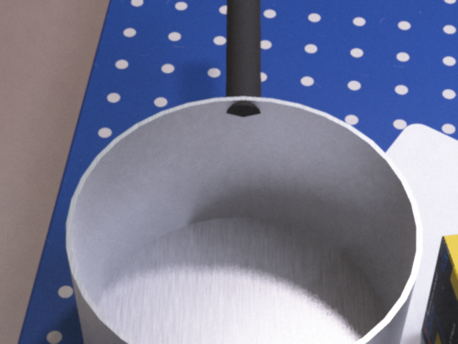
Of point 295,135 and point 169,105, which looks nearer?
point 295,135

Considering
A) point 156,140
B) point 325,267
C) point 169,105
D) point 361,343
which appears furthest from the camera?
point 169,105

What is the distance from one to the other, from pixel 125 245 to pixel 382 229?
0.167 m

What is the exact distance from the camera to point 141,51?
0.972m

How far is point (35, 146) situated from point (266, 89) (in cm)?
116.9

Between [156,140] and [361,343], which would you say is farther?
[156,140]

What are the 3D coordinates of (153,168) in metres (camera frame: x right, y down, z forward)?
(-0.047, -0.002, 0.799)

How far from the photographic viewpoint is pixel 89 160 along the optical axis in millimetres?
900

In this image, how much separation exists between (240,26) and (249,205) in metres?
0.123

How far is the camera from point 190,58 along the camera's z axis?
96.7cm

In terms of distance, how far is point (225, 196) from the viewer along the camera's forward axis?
845 millimetres

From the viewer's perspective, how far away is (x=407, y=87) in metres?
0.950

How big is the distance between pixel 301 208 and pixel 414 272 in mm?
157

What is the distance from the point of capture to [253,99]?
0.780 metres

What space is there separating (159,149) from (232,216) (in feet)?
0.313

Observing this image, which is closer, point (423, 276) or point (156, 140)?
point (156, 140)

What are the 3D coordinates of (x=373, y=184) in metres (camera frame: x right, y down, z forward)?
(0.088, 0.008, 0.773)

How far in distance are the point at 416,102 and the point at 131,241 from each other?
249 millimetres

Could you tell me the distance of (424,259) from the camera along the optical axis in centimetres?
84.5

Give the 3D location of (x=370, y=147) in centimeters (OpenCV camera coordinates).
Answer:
(8.4, -1.5, 75.8)

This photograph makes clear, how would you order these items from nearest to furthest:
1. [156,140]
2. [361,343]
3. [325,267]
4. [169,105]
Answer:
[361,343] → [156,140] → [325,267] → [169,105]

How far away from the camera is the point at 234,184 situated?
83.7 cm

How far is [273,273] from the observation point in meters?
0.832
